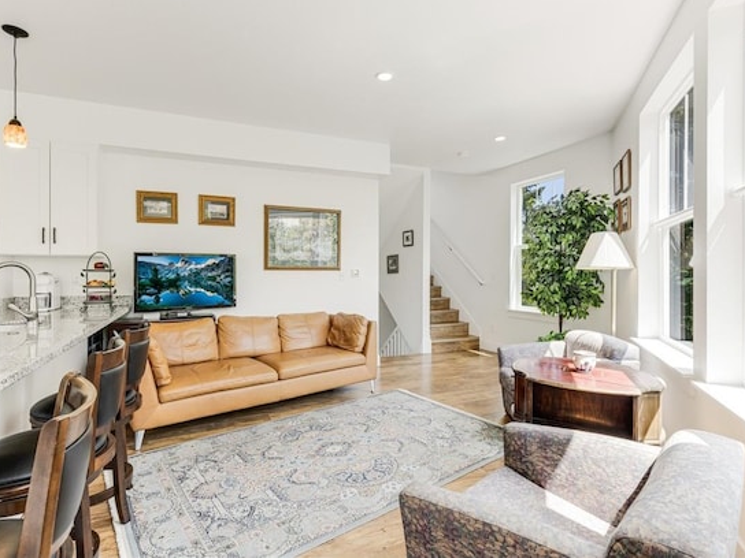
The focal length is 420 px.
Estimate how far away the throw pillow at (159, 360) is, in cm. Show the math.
Opposite edges: (151, 339), (165, 386)
Actual size ≈ 36.9 cm
Apparent size = sqrt((165 - 151)^2 + (386 - 339)^2) = 49 px
Depth = focal length * actual size / apparent size = 420 * 36.9 / 49 = 316.3 cm
